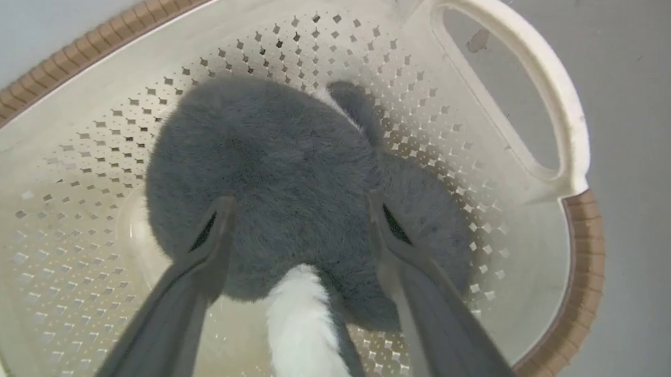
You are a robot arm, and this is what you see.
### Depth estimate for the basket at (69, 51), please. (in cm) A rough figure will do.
15 centimeters

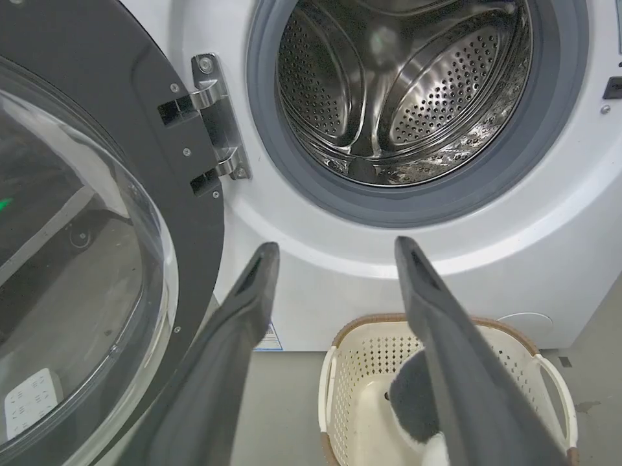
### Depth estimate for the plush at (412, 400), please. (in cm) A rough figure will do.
44 centimeters

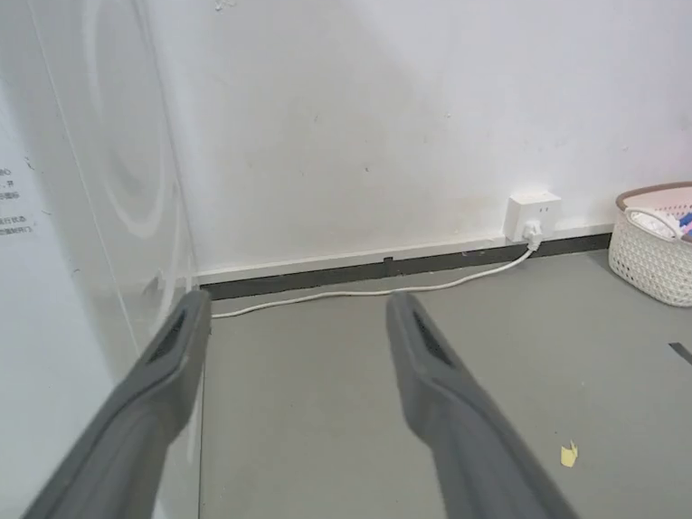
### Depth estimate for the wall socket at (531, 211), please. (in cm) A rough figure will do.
94 centimeters

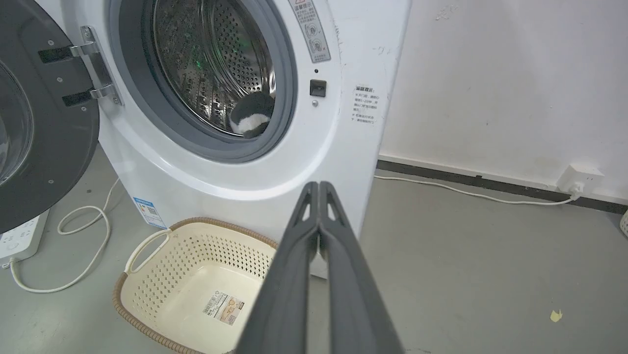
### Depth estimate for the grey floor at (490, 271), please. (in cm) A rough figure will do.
63 centimeters

